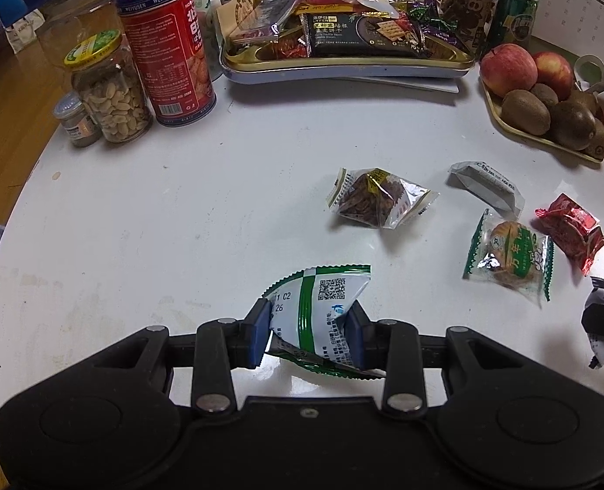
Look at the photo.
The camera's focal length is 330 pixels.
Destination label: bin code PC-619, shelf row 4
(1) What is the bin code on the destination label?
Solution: The bin code is PC-619.
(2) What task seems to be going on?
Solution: Picking up a snack packet
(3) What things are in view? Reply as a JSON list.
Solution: ["white table", "black gripper", "snack packets", "tray of snacks", "red can", "jar with yellow-green lid", "small jar", "red apples", "brown kiwis"]
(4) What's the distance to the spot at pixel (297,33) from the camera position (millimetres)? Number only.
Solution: 286
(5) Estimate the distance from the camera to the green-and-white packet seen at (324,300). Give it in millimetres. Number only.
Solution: 131
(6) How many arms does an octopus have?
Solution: Eight
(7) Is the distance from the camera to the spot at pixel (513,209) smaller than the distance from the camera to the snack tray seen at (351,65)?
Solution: Yes
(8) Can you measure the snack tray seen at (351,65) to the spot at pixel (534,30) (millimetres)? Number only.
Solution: 296
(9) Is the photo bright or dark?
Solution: Fairly bright
